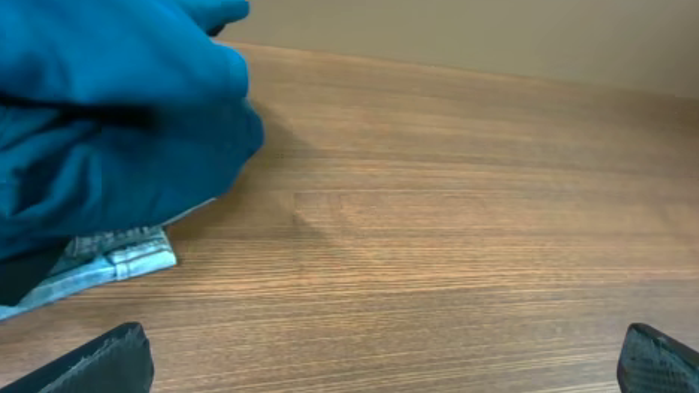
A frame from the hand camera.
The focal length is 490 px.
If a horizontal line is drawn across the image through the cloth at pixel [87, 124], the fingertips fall below it.
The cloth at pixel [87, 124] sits 226 millimeters from the gripper's fingertips.
